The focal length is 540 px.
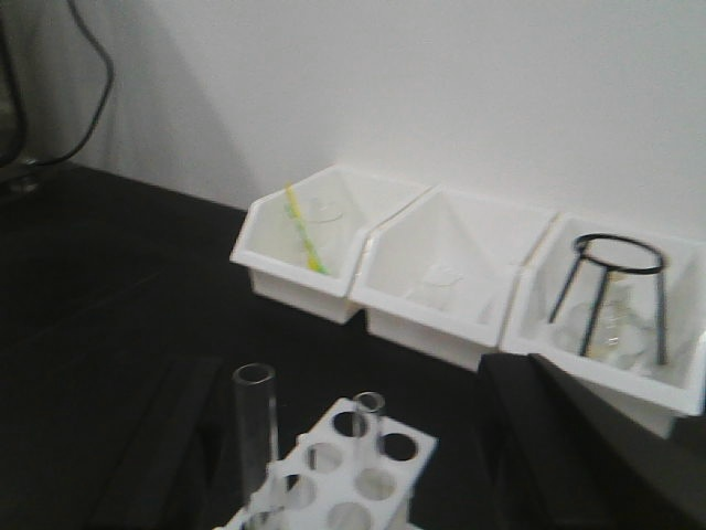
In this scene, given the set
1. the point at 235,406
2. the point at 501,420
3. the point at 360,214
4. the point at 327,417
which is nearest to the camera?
the point at 501,420

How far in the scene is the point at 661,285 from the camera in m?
0.545

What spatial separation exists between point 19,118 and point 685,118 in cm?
96.7

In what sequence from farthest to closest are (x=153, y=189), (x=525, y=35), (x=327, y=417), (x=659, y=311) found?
(x=153, y=189), (x=525, y=35), (x=659, y=311), (x=327, y=417)

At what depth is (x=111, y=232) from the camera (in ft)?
2.709

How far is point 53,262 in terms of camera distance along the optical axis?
2.403 ft

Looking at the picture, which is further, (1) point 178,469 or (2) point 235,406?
(2) point 235,406

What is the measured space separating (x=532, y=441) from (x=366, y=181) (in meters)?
0.698

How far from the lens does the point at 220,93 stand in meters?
0.860

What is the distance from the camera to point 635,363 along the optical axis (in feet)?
1.855

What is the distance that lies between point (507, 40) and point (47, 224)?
2.331ft

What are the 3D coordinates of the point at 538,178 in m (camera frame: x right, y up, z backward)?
(0.224, 0.084, -0.668)

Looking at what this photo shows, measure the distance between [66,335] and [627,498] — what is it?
0.626 m

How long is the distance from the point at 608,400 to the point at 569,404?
435 mm

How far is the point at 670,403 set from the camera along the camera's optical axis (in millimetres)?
440

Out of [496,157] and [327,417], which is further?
[496,157]

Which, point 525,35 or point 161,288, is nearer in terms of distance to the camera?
point 525,35

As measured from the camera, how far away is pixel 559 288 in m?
0.617

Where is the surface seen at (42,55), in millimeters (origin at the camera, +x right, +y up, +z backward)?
(-585, 358, -1021)

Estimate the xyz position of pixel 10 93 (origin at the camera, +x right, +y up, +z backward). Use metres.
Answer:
(-0.563, 0.251, -0.891)

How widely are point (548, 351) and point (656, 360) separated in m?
0.156

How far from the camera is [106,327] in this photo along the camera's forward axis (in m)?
0.605

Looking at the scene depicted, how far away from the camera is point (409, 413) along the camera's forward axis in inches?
19.70
